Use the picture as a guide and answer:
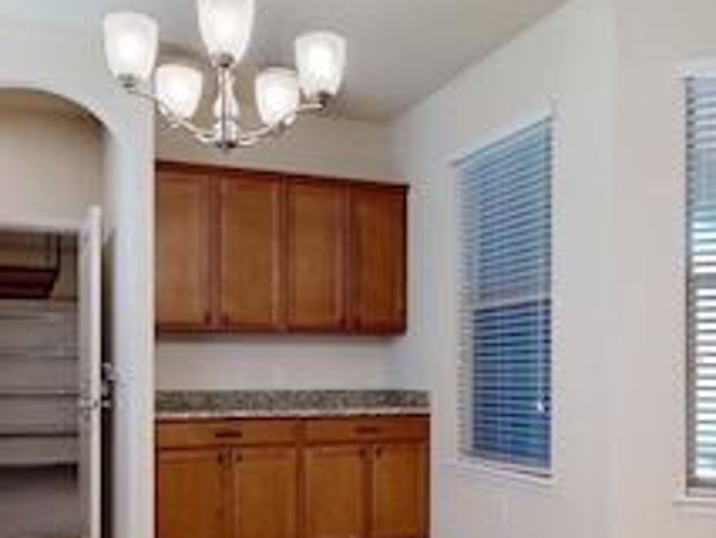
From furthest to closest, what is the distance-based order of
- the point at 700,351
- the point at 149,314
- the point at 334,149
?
the point at 334,149 → the point at 149,314 → the point at 700,351

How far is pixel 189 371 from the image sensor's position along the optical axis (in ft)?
15.5

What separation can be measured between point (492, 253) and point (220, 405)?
1.74 m

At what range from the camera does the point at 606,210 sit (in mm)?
3345

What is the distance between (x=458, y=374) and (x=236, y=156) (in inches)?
73.4

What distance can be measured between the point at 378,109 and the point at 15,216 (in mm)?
2322

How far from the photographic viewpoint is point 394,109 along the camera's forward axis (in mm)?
5090

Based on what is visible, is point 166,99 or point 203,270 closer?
point 166,99

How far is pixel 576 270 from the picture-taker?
11.5 feet

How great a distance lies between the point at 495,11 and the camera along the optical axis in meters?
3.81

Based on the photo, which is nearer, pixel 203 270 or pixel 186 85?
pixel 186 85

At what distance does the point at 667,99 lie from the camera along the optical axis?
329cm

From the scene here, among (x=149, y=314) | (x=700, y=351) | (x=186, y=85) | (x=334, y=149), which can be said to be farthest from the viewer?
(x=334, y=149)

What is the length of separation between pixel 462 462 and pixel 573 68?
2089 mm

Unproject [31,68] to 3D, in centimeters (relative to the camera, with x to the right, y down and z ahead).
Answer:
(-150, -89, 375)

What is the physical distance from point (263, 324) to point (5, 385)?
512cm

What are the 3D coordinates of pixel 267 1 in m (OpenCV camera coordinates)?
(-0.40, -1.13, 3.62)

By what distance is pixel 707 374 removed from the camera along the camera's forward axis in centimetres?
314

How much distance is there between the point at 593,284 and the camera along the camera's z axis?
338 cm

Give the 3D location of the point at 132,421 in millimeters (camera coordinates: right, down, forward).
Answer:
(-1119, 780, 3808)

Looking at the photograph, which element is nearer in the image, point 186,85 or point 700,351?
point 186,85

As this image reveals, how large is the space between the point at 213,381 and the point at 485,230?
6.14 feet

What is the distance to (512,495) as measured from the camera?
383cm
